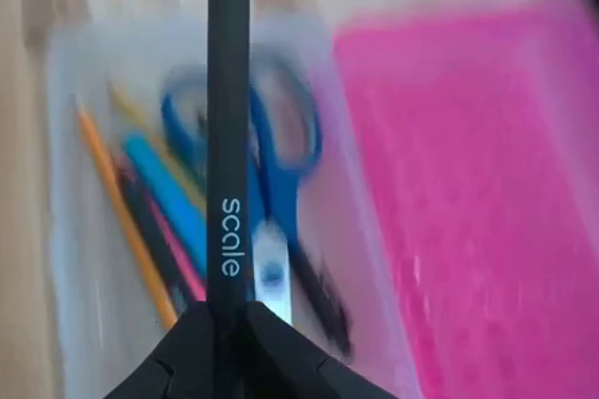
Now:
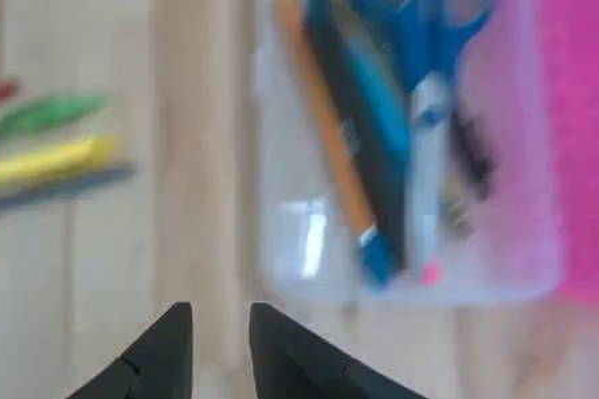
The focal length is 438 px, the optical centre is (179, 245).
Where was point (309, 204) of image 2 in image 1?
hidden
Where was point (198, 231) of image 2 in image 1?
out of view
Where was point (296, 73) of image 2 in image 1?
[122, 232]
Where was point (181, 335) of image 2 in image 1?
on the gripper
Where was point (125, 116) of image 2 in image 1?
out of view
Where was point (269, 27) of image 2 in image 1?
[87, 180]
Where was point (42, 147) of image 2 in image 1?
out of view
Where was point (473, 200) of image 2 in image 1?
hidden
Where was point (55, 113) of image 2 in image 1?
out of view
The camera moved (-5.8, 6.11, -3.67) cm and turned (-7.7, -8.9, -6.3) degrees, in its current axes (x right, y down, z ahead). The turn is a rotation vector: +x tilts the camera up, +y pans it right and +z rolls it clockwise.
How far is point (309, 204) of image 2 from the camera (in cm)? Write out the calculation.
Match in image 1: hidden, so can't triangulate
Depth ≈ 23.3 cm
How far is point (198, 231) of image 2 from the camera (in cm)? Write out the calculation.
Match in image 1: out of view, so can't triangulate
Depth ≈ 23.3 cm
